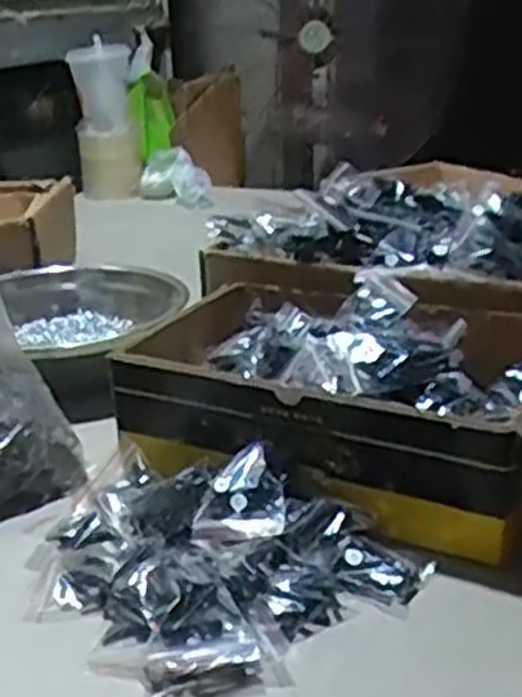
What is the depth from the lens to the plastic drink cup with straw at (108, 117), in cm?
165.4
